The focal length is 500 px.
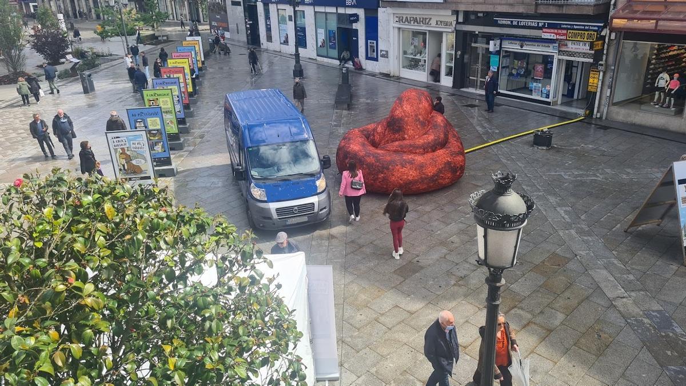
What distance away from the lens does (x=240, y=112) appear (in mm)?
12969

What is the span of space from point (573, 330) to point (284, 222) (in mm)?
6063

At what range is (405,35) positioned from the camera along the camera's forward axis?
89.8 feet

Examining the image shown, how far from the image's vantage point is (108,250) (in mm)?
3461

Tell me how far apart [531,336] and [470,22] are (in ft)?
59.6

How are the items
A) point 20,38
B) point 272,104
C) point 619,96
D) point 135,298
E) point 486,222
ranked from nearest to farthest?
1. point 135,298
2. point 486,222
3. point 272,104
4. point 619,96
5. point 20,38

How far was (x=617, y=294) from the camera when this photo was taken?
879 centimetres

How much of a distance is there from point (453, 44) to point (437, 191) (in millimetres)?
13561

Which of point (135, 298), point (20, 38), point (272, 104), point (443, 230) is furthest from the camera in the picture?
point (20, 38)

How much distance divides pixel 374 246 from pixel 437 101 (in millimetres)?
7639

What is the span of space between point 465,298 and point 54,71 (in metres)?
26.3

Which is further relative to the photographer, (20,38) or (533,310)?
(20,38)

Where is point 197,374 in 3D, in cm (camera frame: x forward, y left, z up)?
(338, 98, -122)

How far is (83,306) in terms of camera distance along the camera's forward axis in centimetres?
326

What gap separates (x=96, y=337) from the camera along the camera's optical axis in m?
3.51

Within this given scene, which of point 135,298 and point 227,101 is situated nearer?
point 135,298

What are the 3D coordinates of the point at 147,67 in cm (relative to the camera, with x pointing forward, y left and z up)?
(2705, 1054, 674)

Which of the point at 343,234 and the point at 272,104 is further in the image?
the point at 272,104

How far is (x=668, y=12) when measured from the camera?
15.7 metres

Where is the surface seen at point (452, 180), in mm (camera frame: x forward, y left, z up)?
(13266, -2889, 317)

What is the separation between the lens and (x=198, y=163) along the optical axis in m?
15.9

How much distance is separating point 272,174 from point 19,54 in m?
28.2

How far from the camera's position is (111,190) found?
14.4ft
